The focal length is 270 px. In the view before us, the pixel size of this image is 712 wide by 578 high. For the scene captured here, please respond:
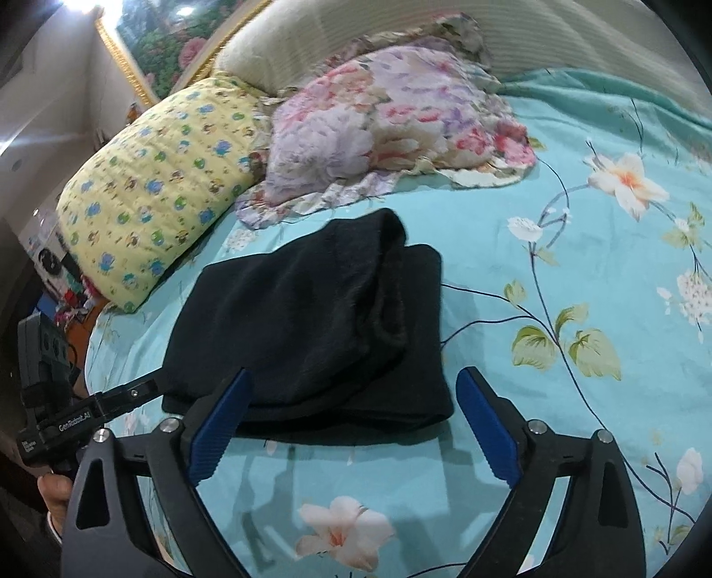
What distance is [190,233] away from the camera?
43.2 cm

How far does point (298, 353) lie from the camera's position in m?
0.156

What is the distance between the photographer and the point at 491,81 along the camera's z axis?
0.860 ft

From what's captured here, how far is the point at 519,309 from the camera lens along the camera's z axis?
0.165m

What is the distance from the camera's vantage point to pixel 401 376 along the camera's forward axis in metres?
0.130

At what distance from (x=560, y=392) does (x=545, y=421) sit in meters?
0.020

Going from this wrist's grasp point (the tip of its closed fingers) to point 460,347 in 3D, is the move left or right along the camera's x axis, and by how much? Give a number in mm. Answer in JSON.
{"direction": "right", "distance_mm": 71}

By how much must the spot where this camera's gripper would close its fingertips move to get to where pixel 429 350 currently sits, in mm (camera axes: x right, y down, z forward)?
(37, -8, 4)

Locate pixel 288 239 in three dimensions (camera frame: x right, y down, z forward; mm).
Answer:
(-89, -73, 359)

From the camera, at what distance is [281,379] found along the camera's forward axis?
15.6cm

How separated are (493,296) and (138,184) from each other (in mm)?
571

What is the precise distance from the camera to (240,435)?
0.195 metres

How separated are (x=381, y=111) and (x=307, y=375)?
322mm

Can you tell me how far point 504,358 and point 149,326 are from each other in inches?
19.42

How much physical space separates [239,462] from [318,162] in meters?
0.374

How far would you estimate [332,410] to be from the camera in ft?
0.481

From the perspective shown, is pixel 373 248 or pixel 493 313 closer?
pixel 373 248

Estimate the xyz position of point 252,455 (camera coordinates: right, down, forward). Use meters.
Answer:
(-0.080, 0.128, 0.180)

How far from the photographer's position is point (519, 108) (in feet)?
0.850

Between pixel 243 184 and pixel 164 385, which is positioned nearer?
pixel 164 385

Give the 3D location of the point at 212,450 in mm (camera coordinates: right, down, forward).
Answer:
(-47, 52, 72)

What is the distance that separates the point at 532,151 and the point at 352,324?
0.310 metres

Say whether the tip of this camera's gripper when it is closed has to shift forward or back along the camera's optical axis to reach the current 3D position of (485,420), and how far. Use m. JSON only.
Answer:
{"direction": "back", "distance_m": 0.047}

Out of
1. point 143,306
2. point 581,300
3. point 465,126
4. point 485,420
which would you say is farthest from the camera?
point 143,306

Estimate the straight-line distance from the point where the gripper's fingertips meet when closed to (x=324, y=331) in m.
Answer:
0.030

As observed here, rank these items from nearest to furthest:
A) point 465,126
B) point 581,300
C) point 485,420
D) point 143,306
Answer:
point 485,420, point 581,300, point 465,126, point 143,306
